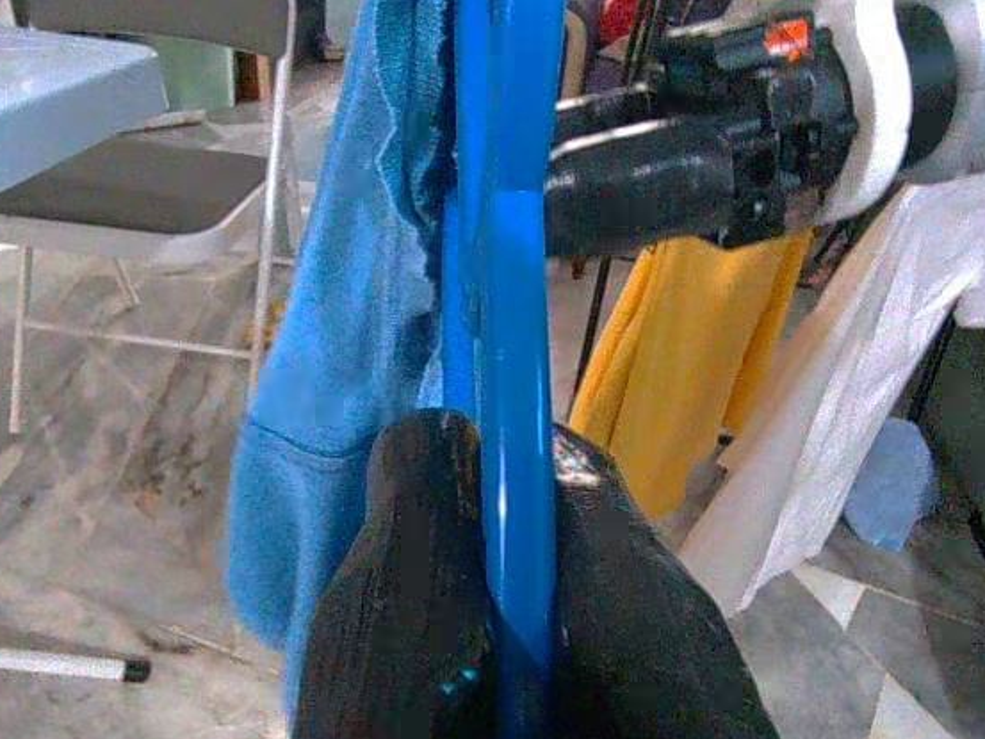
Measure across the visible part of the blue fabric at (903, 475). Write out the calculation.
True size ≈ 19.9 cm
Edges: (870, 542), (923, 437)
Apparent size = √((923 - 870)² + (542 - 437)²) = 118 px
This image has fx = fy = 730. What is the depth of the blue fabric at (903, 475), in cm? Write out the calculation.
Distance from the camera = focal length · true size / apparent size = 730 · 19.9 / 118 = 123.1 cm
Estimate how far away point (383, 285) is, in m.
0.14
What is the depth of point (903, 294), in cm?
68.5
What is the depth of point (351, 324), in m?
0.15
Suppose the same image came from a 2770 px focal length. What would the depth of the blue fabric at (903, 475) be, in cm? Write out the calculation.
Distance from the camera = focal length · true size / apparent size = 2770 · 19.9 / 118 = 467.1 cm
